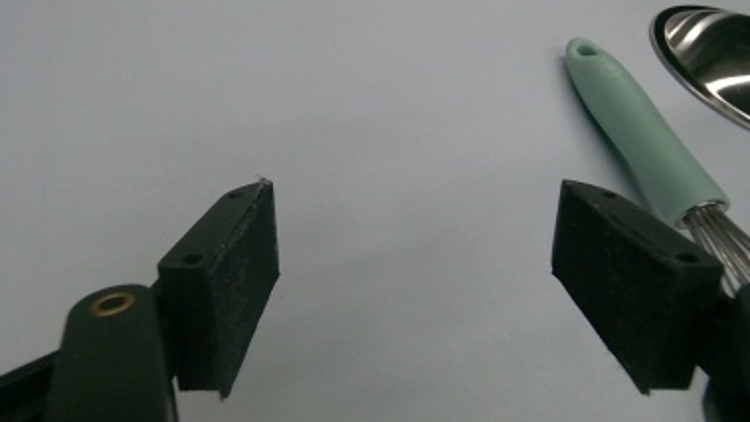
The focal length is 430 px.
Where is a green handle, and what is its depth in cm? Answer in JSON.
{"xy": [679, 187], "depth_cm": 17.1}
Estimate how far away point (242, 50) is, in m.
0.219
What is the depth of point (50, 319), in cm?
13.1
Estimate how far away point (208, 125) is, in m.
0.186
